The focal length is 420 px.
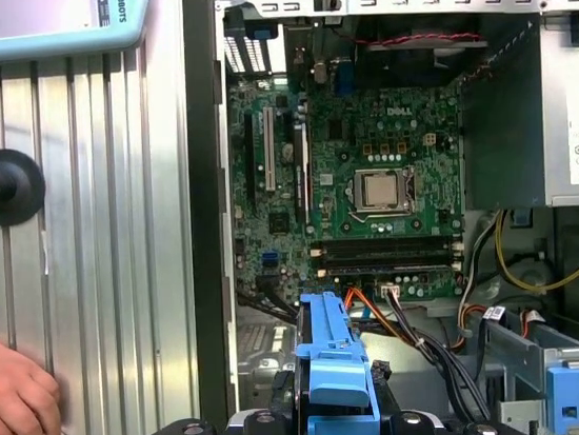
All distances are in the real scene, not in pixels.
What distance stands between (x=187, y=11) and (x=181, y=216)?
22.6 cm

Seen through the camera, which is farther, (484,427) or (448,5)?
(448,5)

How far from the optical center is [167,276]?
0.46 m

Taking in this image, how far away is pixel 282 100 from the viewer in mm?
441

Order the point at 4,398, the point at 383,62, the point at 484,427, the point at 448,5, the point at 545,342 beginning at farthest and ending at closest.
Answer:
the point at 4,398, the point at 545,342, the point at 383,62, the point at 448,5, the point at 484,427

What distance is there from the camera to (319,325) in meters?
0.18

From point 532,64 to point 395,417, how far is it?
30.7 cm

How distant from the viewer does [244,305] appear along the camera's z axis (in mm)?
442

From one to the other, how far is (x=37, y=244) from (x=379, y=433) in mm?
465

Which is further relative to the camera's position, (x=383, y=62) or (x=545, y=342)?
(x=545, y=342)

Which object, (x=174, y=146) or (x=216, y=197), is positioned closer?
(x=216, y=197)

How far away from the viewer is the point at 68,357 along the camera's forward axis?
465 millimetres

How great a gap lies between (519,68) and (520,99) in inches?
0.98

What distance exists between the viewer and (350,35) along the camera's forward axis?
1.038ft

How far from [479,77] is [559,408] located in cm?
29.9

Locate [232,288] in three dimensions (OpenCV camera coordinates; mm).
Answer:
(-40, 49, 292)

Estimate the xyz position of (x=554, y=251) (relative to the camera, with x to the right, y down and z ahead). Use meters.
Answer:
(0.291, 0.037, 0.442)

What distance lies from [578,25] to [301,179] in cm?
23.8

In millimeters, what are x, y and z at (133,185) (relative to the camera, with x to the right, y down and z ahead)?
(-171, -34, 463)

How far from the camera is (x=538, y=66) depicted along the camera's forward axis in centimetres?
30.3

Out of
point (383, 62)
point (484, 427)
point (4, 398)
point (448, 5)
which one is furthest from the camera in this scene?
point (4, 398)

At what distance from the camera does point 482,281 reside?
44.2 cm

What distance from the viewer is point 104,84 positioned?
46.5 cm
